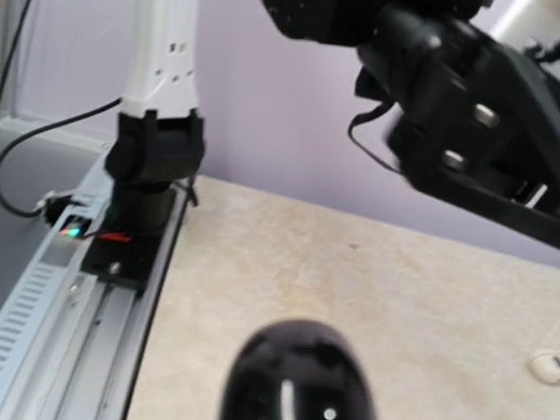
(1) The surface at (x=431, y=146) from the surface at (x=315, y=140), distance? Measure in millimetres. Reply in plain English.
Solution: Estimated: 595 mm.
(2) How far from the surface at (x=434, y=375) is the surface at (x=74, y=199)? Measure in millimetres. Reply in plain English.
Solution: That's roughly 455 mm.
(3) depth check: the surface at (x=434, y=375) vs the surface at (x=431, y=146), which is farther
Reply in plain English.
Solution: The surface at (x=434, y=375) is further.
